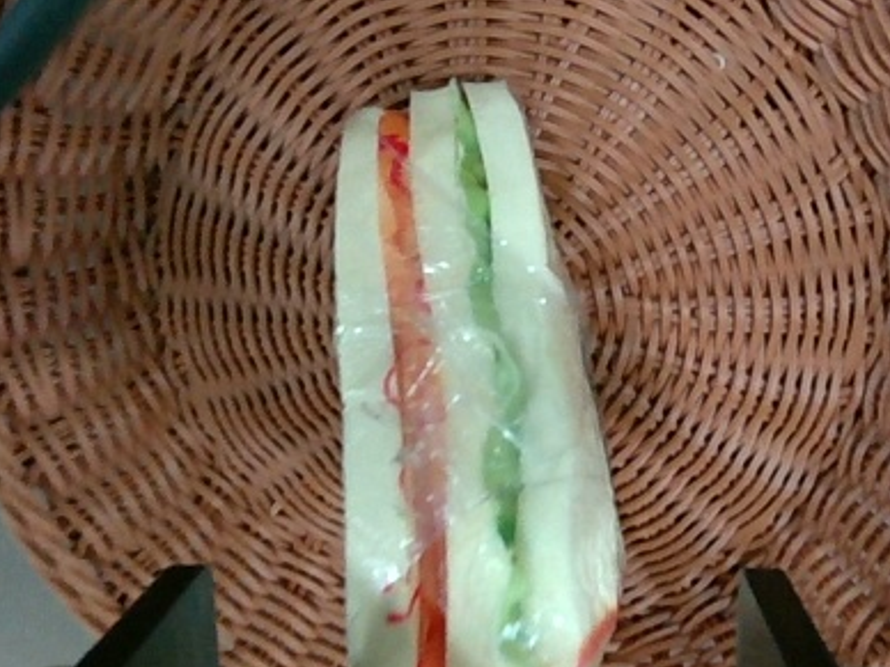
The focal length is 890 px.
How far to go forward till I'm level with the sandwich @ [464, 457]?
1.7 cm.
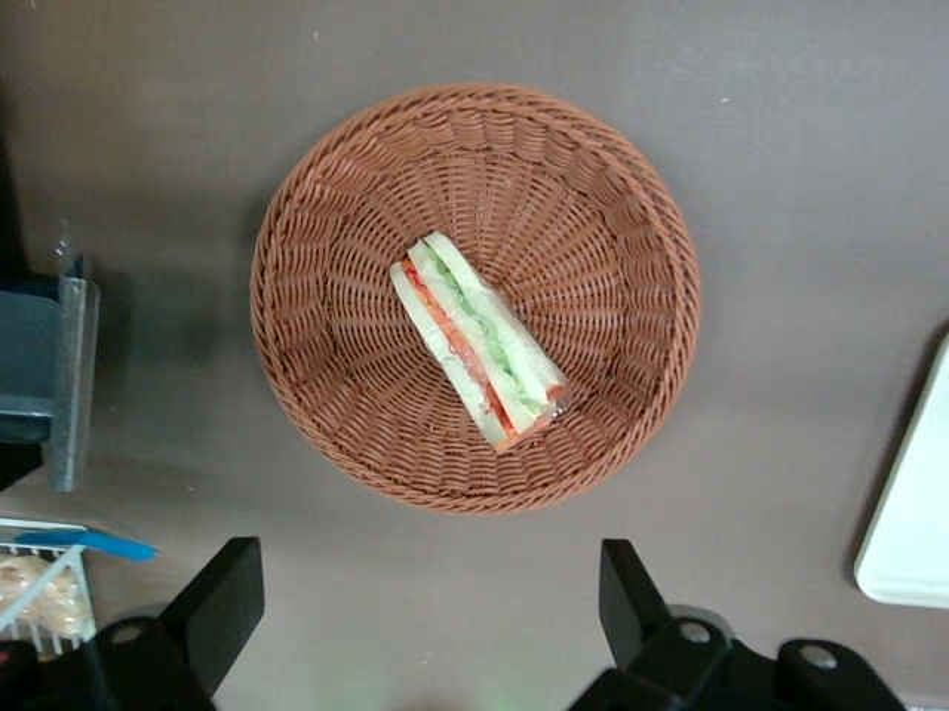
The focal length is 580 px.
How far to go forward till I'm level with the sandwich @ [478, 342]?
18.4 cm.
